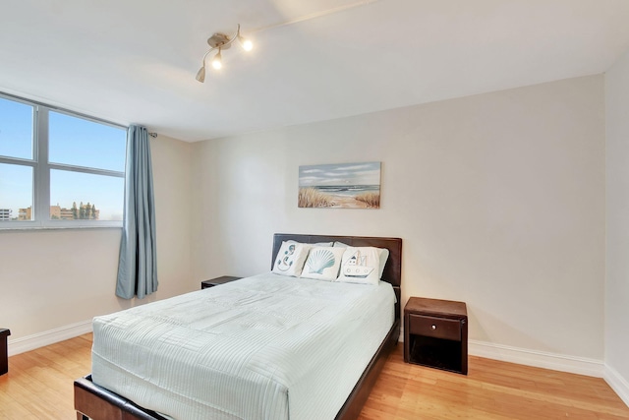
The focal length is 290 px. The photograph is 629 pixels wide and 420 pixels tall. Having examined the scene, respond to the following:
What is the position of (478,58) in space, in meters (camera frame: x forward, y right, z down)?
(2.14, 1.20, -1.11)

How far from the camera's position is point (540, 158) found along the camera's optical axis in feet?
8.36

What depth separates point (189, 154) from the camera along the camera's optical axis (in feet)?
14.9

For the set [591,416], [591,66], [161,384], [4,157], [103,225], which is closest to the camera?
[161,384]

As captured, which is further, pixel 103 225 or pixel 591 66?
pixel 103 225

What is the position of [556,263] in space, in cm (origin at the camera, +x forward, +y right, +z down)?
(248, 207, 45)

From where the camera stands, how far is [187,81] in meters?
2.52

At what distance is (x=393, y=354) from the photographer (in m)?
2.76

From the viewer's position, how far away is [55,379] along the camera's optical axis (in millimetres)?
2295

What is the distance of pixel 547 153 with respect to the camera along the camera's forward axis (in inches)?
99.3

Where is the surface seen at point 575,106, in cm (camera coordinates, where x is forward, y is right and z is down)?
(244, 219, -87)

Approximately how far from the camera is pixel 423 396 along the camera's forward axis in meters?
2.08

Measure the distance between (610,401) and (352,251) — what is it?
2146mm

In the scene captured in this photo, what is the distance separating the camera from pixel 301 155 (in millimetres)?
3662

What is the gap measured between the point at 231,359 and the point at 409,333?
5.93 feet

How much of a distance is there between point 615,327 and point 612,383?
0.42 metres

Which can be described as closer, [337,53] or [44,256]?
[337,53]

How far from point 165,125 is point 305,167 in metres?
1.88

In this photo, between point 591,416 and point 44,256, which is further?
point 44,256

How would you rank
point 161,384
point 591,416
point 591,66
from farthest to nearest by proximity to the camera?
1. point 591,66
2. point 591,416
3. point 161,384

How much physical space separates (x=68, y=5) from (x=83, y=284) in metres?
2.85

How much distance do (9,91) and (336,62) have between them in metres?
3.05

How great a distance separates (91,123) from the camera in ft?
11.2
